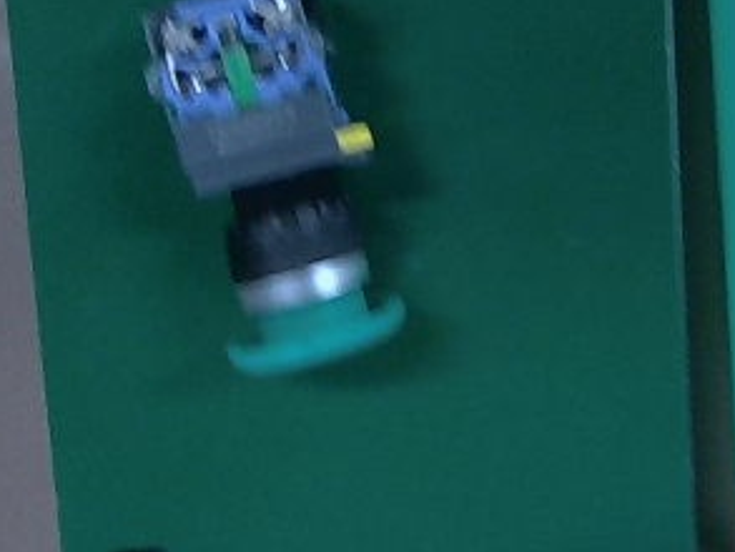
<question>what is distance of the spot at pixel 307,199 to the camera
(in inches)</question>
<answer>approximately 9.7 in</answer>
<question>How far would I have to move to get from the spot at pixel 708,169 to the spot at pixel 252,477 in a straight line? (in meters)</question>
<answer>approximately 0.146 m</answer>
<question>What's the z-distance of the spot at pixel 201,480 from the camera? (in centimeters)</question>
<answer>approximately 27.8 cm</answer>
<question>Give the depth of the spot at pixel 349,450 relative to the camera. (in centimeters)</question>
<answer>approximately 27.3 cm</answer>
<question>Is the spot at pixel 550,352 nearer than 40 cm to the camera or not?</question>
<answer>yep</answer>
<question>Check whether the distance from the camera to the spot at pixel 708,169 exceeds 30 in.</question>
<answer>nope</answer>
